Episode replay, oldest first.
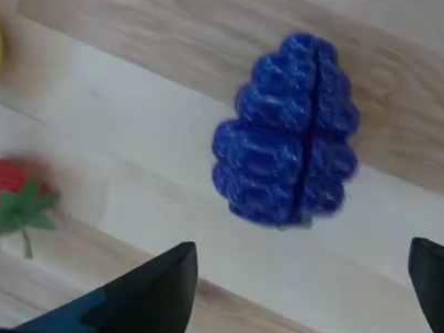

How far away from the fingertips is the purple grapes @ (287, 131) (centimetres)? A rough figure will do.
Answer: 4
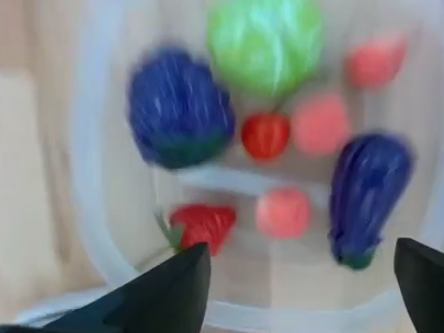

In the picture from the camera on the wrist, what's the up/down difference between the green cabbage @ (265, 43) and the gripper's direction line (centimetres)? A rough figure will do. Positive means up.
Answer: 6
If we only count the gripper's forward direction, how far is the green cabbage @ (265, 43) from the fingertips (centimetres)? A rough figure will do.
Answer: 6
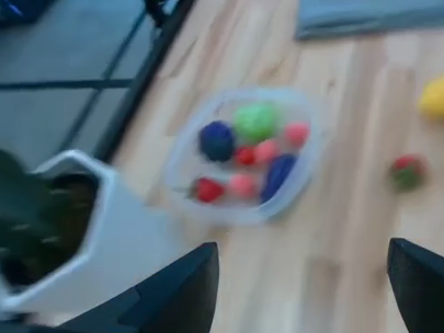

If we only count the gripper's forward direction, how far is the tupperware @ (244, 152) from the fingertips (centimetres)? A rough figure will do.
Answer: 31
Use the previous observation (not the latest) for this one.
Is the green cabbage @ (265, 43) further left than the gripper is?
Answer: yes
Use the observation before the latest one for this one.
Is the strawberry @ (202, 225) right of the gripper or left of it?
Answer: left
